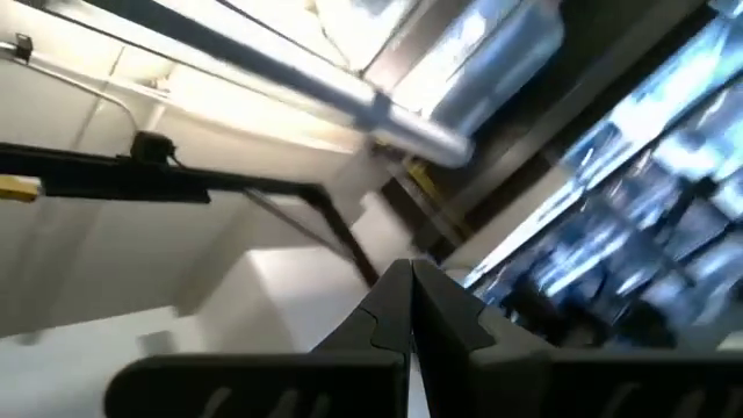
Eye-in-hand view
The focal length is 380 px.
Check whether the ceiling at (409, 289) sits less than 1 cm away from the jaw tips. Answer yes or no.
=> no
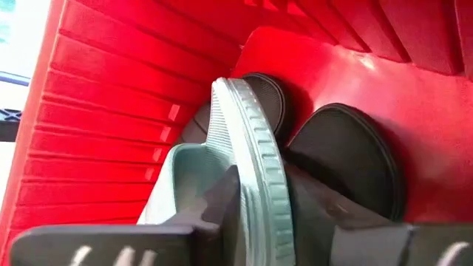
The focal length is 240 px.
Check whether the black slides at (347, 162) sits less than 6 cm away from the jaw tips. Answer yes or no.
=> no
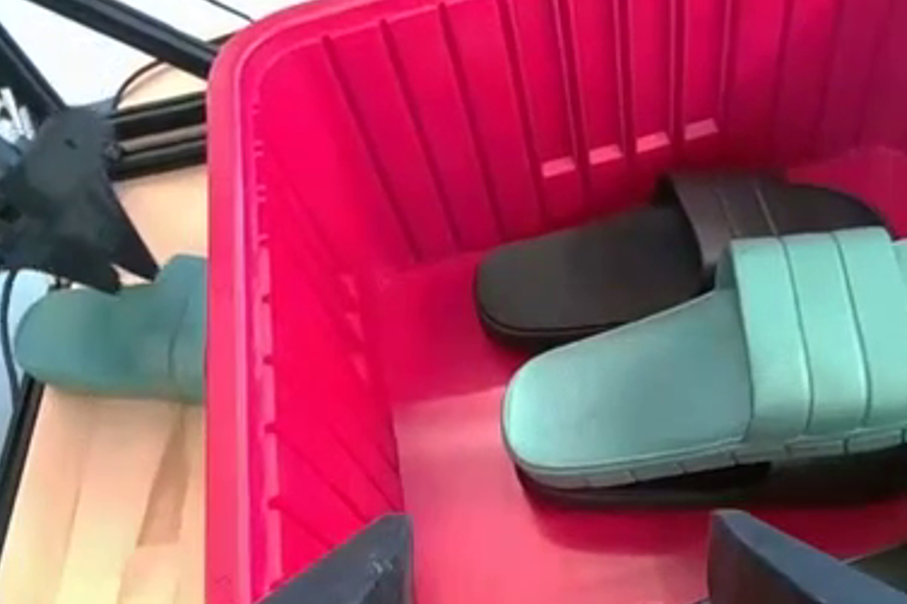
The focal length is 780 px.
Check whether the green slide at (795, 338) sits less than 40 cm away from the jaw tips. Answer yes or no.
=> yes
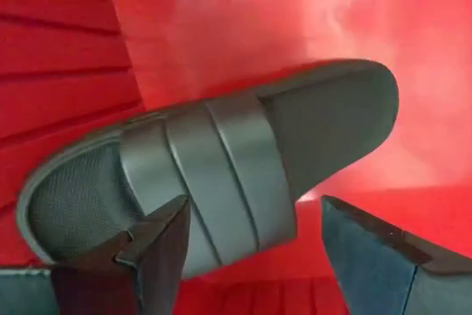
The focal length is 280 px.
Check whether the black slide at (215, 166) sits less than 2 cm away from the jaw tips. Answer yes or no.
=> no
